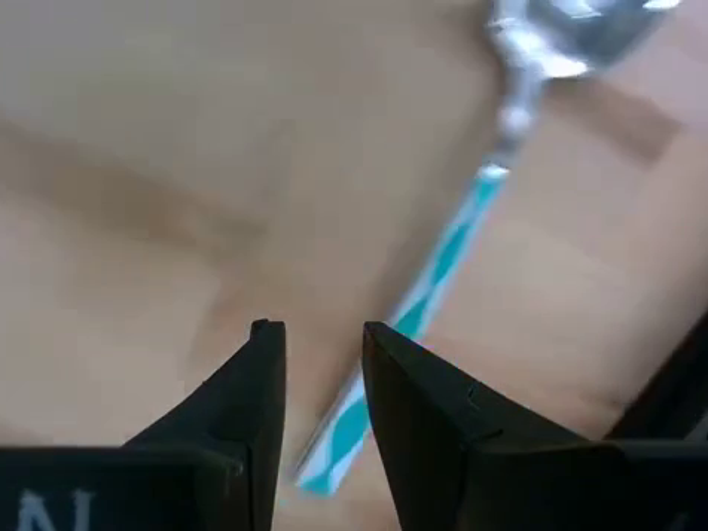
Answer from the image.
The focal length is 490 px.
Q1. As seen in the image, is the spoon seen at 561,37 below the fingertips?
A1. No.

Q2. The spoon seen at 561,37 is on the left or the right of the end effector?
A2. Right.

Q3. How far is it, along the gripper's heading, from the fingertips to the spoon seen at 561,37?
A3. 4.6 centimeters.

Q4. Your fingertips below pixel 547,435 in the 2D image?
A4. No.

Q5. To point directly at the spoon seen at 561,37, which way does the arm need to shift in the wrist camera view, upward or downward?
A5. Up.

